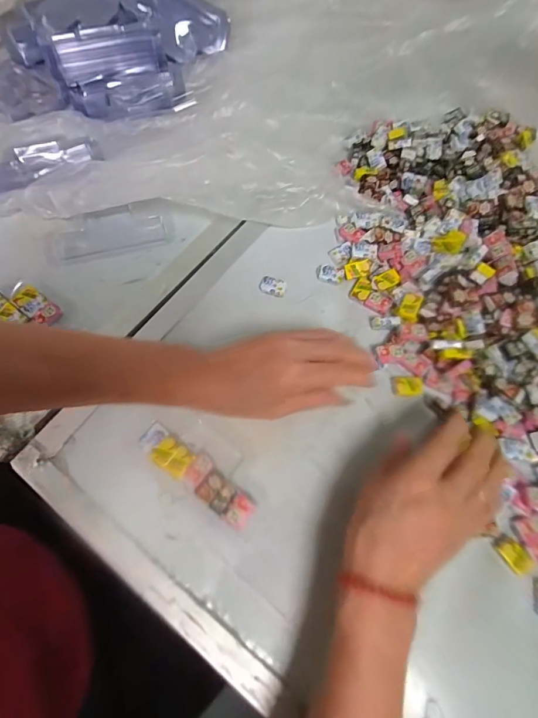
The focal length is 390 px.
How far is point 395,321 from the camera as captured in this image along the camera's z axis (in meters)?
0.39

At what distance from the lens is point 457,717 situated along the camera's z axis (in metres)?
0.29

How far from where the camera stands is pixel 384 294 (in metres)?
0.40

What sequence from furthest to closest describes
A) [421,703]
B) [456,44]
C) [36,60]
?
[36,60] > [456,44] > [421,703]

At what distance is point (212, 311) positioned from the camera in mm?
411

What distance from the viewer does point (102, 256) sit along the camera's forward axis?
1.437ft

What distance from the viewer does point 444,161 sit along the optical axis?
43.6cm

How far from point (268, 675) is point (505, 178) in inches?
20.88

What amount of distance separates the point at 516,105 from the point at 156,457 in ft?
1.93

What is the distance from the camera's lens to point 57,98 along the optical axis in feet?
1.66

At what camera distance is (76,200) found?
411 millimetres

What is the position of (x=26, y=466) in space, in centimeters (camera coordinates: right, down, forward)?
(-22.2, 9.8, 35.1)

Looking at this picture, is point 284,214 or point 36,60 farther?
point 36,60

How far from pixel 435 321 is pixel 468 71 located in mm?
335

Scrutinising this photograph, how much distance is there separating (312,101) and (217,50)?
0.583 ft

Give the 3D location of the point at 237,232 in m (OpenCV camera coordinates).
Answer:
(-0.036, -0.144, 0.440)

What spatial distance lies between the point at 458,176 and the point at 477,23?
0.569 feet

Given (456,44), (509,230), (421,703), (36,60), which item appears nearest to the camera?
(421,703)

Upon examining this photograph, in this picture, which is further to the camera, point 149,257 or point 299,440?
point 149,257

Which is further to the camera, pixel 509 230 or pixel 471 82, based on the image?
pixel 471 82

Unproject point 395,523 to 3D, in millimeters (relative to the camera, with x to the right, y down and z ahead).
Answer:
(85, 111, 259)

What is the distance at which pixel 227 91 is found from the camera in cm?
48.9

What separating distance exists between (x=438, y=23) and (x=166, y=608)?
0.64 meters
